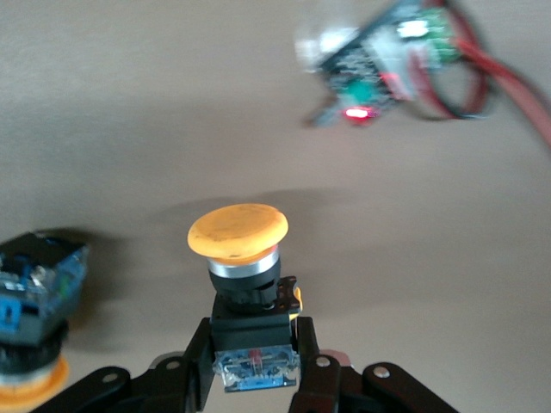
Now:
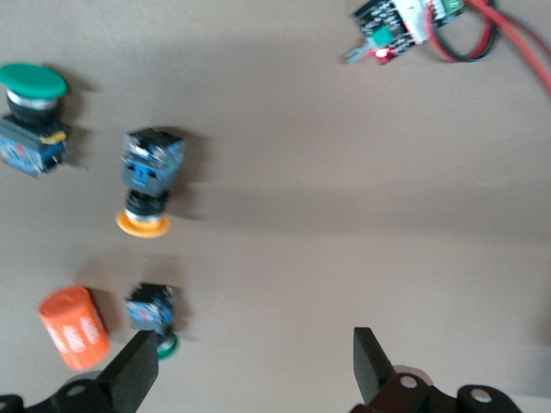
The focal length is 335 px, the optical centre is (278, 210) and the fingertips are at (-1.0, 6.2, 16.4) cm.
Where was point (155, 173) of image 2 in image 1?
[35, 307]
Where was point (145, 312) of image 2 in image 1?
out of view
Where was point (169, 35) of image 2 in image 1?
[51, 101]
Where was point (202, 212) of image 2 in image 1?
[122, 341]
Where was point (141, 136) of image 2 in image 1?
[9, 252]
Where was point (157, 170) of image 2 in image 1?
[39, 304]
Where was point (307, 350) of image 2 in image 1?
out of view
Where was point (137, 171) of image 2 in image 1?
[2, 310]
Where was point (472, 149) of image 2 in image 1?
[474, 219]
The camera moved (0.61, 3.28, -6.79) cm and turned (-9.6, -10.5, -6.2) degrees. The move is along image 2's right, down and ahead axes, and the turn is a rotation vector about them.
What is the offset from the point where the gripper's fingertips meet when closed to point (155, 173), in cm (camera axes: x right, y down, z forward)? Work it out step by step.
Match in image 1: (35, 307)
Lens distortion: small
Without the rotation = (35, 307) rotated by (9.6, 10.5, 6.2) degrees = (118, 222)
Parallax in y = 222 - 173 = 49 px
Pixels from centre = 222 - 210 = 12 px
Depth = (focal length * move down - pixels from centre * move ahead) / parallax = (335 * 3.28 - 12 * (-6.79)) / 49 = (1098.8 - (-81.48)) / 49 = 1180.28 / 49 = 24.1 cm
Right of the camera = (x - centre x) * depth / focal length = (155 - 278) * 24.1 / 335 = -8.8 cm
Down from the camera = (y - centre y) * depth / focal length = (173 - 210) * 24.1 / 335 = -2.7 cm
Offset = (right, down, depth) - fingertips = (-8.8, -2.7, 24.1) - (-1.0, 6.2, 16.4) = (-7.8, -8.9, 7.7) cm
Between the fingers? no
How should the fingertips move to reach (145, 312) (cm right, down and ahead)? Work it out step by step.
Match in image 1: out of view, so can't triangulate
Estimated depth: about 32.2 cm
Right of the camera: about -12.8 cm
Down from the camera: about 10.0 cm
Offset = (right, down, depth) - fingertips = (-12.8, 10.0, 32.2) - (-1.0, 6.2, 16.4) = (-11.8, 3.8, 15.8) cm
Between the fingers? no
